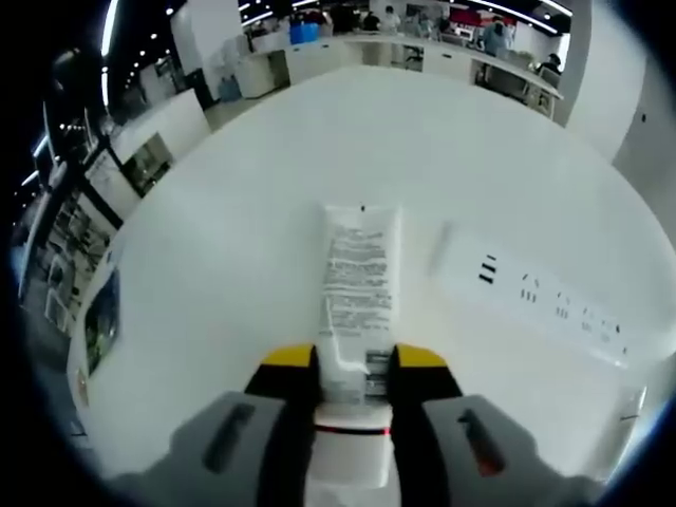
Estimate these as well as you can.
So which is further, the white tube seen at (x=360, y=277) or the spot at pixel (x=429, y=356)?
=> the white tube seen at (x=360, y=277)
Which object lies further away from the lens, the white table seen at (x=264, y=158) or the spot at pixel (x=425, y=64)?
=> the spot at pixel (x=425, y=64)
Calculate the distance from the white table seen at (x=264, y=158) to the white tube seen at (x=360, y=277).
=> 20.9 cm
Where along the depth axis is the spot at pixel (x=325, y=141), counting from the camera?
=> 25.3 cm
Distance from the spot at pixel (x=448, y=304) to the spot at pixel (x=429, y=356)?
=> 5.8 cm
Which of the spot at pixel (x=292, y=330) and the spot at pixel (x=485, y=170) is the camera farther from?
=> the spot at pixel (x=485, y=170)
